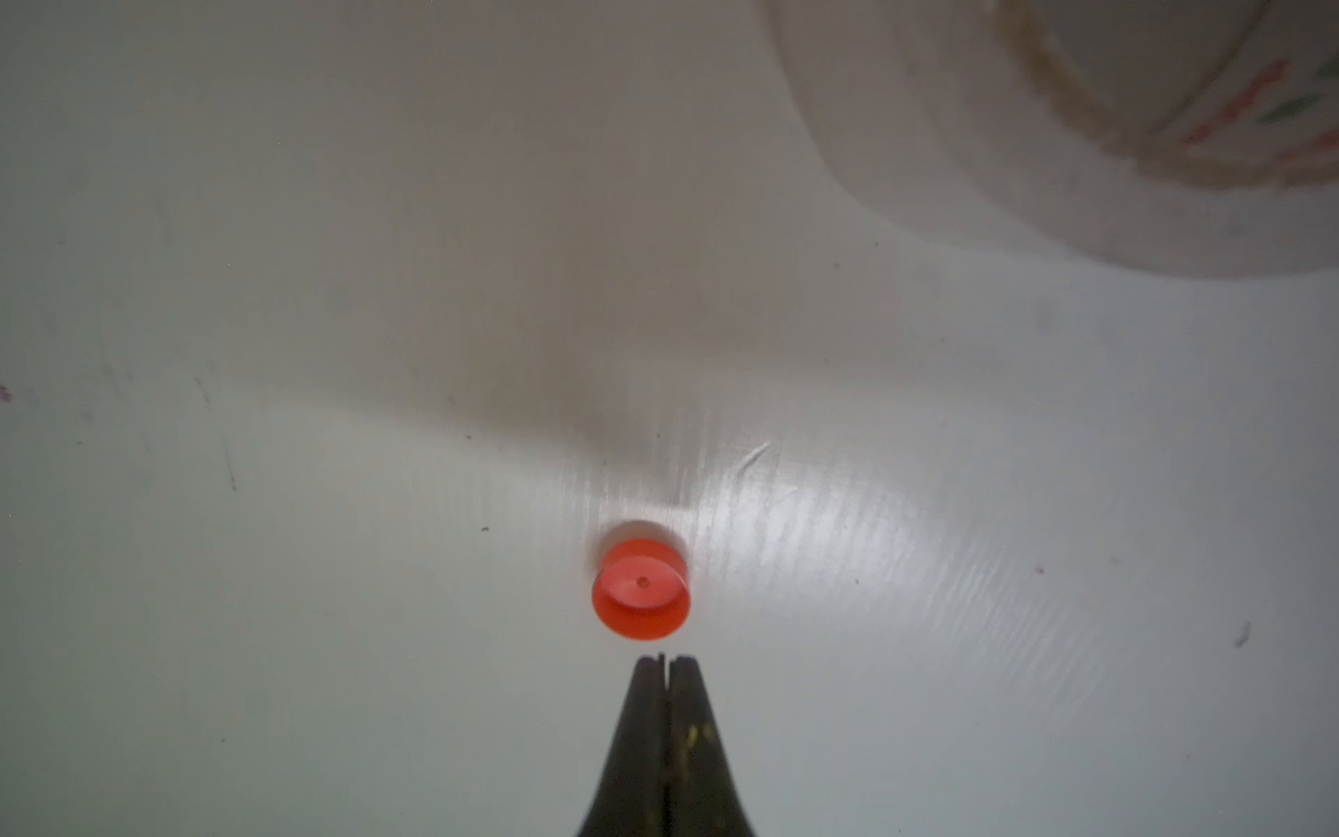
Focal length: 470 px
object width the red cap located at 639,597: 2.6 centimetres
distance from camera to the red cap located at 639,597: 13.0 centimetres
